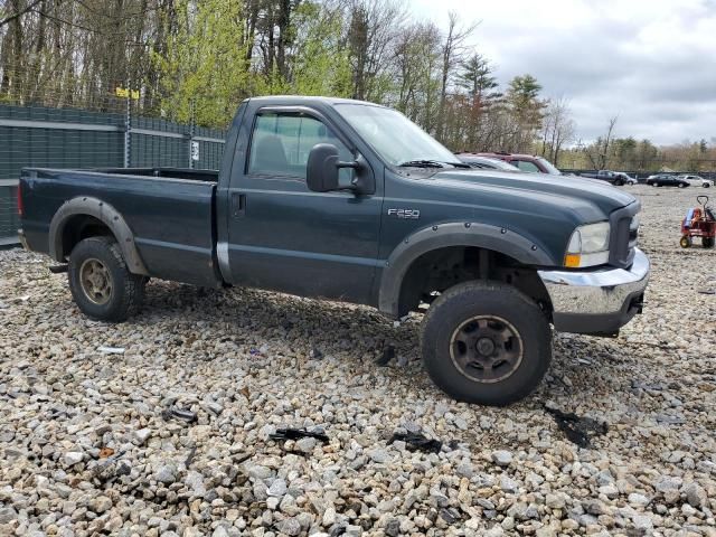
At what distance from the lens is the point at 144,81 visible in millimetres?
21391

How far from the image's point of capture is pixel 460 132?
41.3 meters

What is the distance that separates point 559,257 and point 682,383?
185cm

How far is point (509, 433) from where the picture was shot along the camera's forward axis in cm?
389

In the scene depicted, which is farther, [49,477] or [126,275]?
[126,275]

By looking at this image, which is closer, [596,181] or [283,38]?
[596,181]

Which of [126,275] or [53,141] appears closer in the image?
[126,275]

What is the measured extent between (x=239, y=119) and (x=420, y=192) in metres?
1.70

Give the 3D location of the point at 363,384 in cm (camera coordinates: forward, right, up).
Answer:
(459, 4, -84)

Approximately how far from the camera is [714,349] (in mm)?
5715

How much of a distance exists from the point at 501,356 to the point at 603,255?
2.99ft

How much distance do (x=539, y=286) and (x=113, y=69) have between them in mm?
19631

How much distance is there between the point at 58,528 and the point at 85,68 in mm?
19581

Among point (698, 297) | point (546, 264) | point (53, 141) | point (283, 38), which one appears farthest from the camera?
point (283, 38)

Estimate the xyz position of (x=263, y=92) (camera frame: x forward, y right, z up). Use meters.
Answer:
(25.17, -3.76, 7.02)

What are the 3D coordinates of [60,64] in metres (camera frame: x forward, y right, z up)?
(18.39, -8.64, 5.94)

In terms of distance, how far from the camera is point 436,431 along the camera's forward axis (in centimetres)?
390

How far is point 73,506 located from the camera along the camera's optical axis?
3.00 metres

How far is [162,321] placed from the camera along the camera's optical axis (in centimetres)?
588

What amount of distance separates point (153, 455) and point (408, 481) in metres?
1.40

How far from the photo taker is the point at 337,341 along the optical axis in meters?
5.46

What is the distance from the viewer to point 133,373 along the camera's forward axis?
15.3 ft

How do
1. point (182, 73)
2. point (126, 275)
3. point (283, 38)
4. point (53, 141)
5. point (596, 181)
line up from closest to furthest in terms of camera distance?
point (596, 181), point (126, 275), point (53, 141), point (182, 73), point (283, 38)
